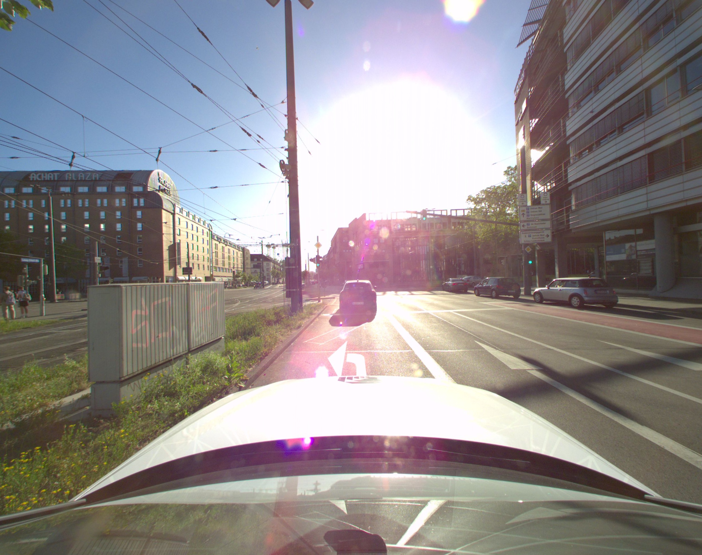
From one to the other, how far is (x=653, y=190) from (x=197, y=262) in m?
90.0

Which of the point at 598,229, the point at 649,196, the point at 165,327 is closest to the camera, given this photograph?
the point at 165,327

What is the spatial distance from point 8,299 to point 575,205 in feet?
116

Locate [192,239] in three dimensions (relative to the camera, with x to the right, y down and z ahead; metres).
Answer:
(-46.95, -10.38, 75.61)

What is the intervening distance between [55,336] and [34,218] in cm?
7933

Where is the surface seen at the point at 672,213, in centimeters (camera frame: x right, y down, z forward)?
(1577, -305, 1308)

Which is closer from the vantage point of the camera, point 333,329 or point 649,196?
point 333,329

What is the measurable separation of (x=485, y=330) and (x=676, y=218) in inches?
559

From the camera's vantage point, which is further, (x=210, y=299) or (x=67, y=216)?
(x=67, y=216)

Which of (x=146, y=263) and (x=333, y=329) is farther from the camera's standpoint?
(x=146, y=263)

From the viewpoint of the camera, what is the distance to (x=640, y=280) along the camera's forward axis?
16.0 meters

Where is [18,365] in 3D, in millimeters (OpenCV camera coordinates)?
(-7618, 1986, 5926)

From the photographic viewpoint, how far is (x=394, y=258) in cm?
7475

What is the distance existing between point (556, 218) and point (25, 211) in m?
97.5

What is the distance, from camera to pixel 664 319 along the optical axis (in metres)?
8.49

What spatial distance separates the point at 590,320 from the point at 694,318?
11.1 ft

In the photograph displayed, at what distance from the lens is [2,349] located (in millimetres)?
7417

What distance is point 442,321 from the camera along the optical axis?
8.91 meters

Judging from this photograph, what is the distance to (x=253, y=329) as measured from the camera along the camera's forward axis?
25.3 ft

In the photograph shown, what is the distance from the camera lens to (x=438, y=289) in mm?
30487

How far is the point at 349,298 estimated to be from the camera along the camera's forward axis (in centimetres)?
1144

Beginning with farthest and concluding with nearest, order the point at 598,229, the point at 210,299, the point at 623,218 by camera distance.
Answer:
the point at 598,229
the point at 623,218
the point at 210,299

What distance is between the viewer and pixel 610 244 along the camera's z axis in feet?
59.8
